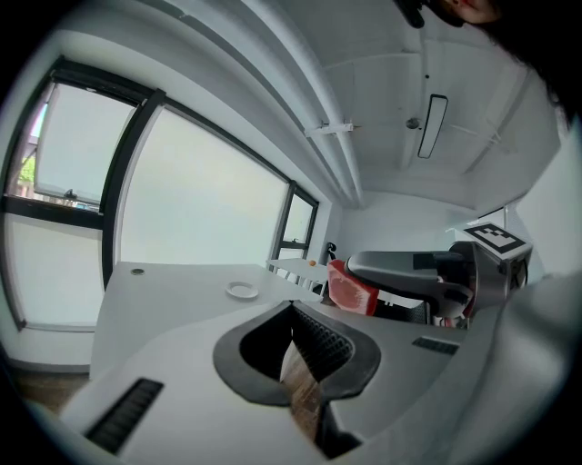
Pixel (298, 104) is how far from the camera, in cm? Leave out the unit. 73.0
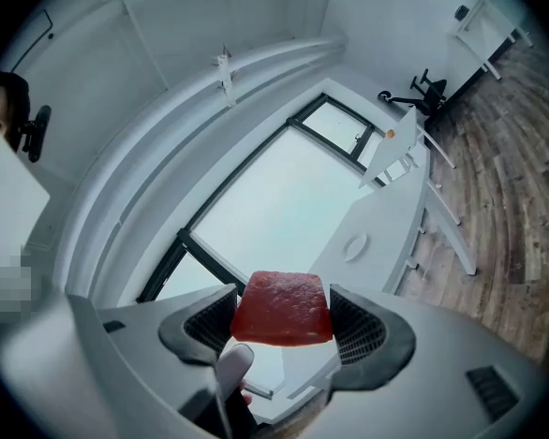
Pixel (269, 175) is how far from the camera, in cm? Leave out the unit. 123.7
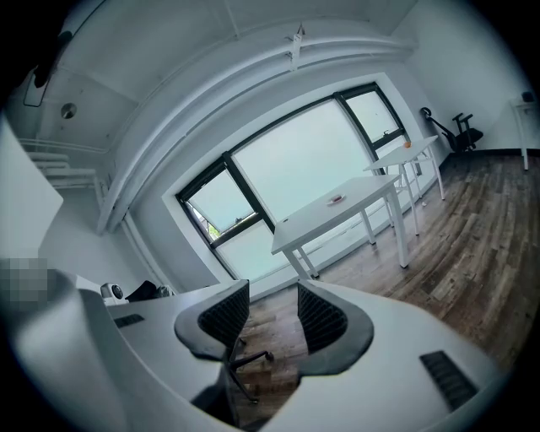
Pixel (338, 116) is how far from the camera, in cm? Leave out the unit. 118.2
